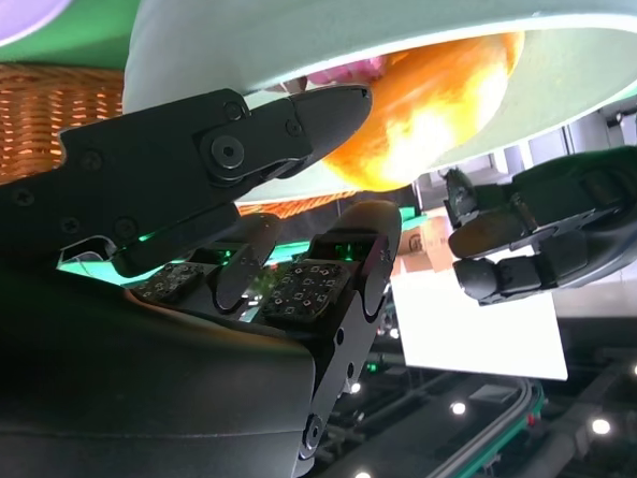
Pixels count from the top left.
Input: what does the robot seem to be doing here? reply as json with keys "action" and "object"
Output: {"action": "reaching into or over a container", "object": "shiny orange item"}
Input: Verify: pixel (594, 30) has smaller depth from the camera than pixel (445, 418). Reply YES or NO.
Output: YES
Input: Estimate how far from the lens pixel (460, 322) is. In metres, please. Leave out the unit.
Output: 2.57
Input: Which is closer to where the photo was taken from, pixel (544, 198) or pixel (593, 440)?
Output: pixel (544, 198)
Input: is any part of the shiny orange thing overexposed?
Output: yes, it has a bright blown-out glare spot
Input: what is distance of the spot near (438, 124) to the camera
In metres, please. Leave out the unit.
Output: 0.16
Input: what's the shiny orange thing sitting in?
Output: a pale bowl-like container
